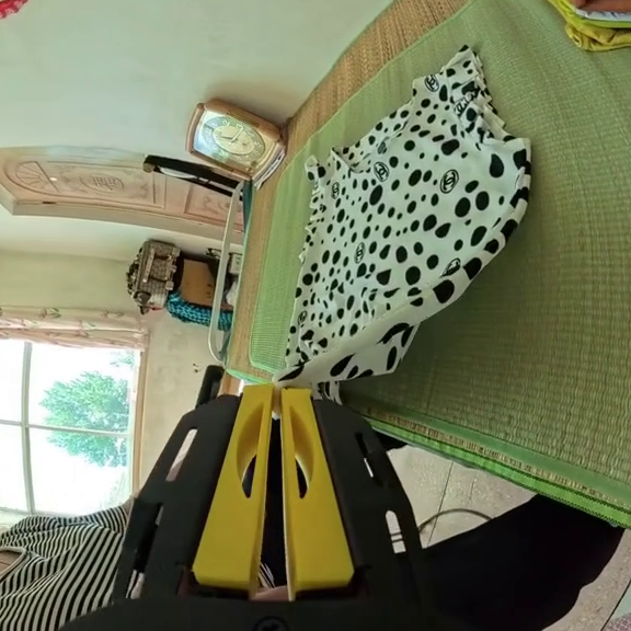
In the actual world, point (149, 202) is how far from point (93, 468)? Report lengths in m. Roughly 2.910m in a straight line.
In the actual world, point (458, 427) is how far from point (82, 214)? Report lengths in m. Roughly 2.557m in a straight line.
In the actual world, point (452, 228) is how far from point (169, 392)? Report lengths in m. Roughly 3.225m in a straight line.
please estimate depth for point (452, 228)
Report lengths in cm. I'd say 34.1cm.
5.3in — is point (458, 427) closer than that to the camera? no
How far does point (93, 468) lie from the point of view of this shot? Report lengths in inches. Maybe 101.5in.
